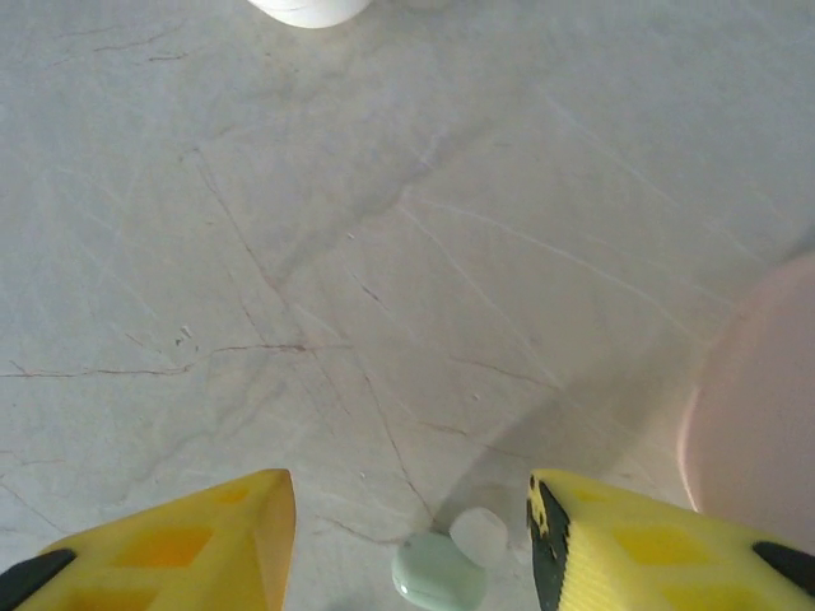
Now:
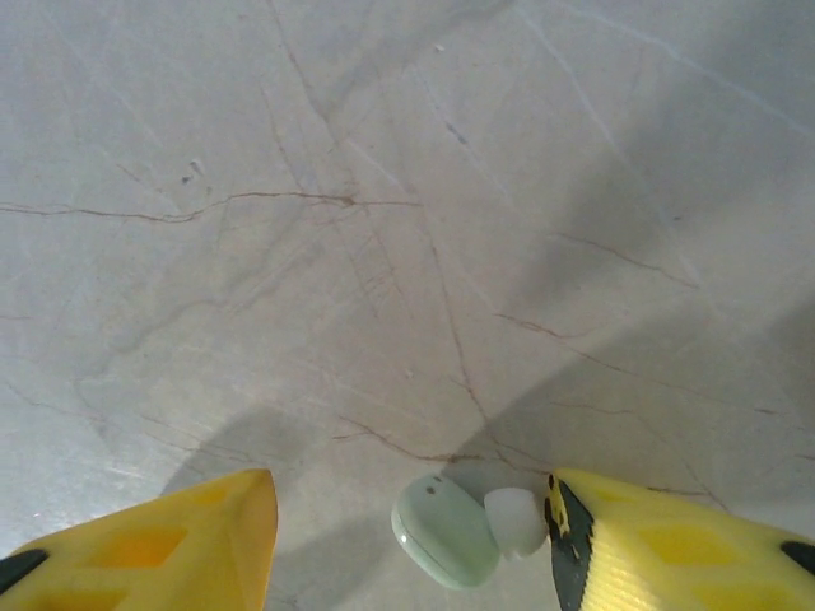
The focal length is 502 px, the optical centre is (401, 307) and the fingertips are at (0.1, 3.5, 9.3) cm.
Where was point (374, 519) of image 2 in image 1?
[353, 597]
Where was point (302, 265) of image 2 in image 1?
[272, 398]
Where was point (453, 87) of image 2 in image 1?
[364, 261]
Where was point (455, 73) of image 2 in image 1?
[363, 251]
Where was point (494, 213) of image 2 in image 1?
[406, 347]
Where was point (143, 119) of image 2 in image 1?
[143, 299]
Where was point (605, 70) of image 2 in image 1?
[465, 243]
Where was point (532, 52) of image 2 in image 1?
[414, 234]
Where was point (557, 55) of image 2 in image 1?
[431, 235]
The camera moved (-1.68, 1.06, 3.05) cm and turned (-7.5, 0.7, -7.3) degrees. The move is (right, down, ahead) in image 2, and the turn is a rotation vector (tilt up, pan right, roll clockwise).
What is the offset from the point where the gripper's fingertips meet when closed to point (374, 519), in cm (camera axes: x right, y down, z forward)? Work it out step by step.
In image 1: (353, 597)
Lens distortion: small
Without the rotation = (353, 597) rotated by (7.5, -0.7, 7.3) degrees = (320, 508)
Disparity in x = 320 − 374 = -54 px
Pixels from centre = 320 − 401 = -81 px
Depth = (focal length × move right − pixels from centre × move ahead) / disparity = (502 × (-1.68) − (-81) × 3.05) / (-54) = (-843.36 − (-247.05)) / (-54) = -596.31 / (-54) = 11.0 cm
Right of the camera = (x − centre x) × depth / focal length = (374 − 401) × 11.0 / 502 = -0.6 cm
Down from the camera = (y − centre y) × depth / focal length = (519 − 307) × 11.0 / 502 = 4.6 cm
From the fingertips = (right, down, depth) − fingertips = (-0.6, 4.6, 11.0) − (0.1, 3.5, 9.3) = (-0.7, 1.1, 1.7) cm
Between the fingers? maybe
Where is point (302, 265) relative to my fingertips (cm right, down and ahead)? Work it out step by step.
In image 1: (272, 398)
Lens distortion: small
Without the rotation = (272, 398) rotated by (7.5, -0.7, 7.3) degrees = (261, 314)
Disparity in y = 314 − 265 = 49 px
Pixels from centre = 314 − 307 = 7 px
Depth = (focal length × move down − pixels from centre × move ahead) / disparity = (502 × 1.06 − 7 × 3.05) / 49 = (532.12 − 21.35) / 49 = 510.77 / 49 = 10.4 cm
Right of the camera = (x − centre x) × depth / focal length = (302 − 401) × 10.4 / 502 = -2.1 cm
Down from the camera = (y − centre y) × depth / focal length = (265 − 307) × 10.4 / 502 = -0.9 cm
From the fingertips = (right, down, depth) − fingertips = (-2.1, -0.9, 10.4) − (0.1, 3.5, 9.3) = (-2.2, -4.4, 1.1) cm
Between the fingers? no
